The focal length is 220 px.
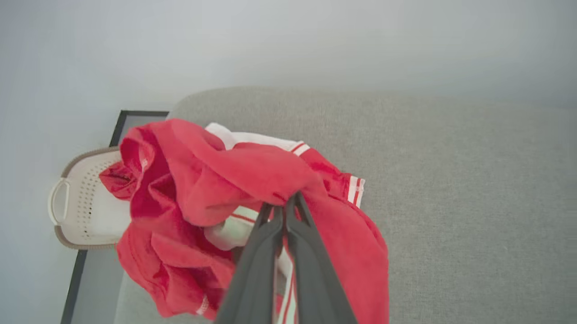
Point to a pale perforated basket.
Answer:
(76,202)

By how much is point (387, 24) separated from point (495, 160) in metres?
0.261

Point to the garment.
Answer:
[217,179]

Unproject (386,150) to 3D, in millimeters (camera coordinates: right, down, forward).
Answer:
(136, -7, 303)

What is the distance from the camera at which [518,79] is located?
0.434m

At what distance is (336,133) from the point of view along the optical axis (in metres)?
0.319

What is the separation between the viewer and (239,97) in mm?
363

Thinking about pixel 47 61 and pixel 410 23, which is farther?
pixel 47 61

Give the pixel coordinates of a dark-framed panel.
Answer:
(121, 121)

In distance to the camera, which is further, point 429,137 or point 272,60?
point 272,60

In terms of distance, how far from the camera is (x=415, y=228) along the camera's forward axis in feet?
0.848

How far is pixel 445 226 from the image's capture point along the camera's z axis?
258 millimetres

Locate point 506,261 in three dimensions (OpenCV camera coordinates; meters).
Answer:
(0.253, 0.124, 0.239)

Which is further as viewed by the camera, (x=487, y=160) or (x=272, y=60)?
(x=272, y=60)

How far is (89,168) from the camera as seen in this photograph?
548 mm

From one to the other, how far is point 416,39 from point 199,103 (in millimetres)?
391

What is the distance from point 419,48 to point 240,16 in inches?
12.66

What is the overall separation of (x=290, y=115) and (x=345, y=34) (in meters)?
0.182

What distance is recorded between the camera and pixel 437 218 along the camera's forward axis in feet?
0.860

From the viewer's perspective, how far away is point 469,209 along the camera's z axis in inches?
10.38
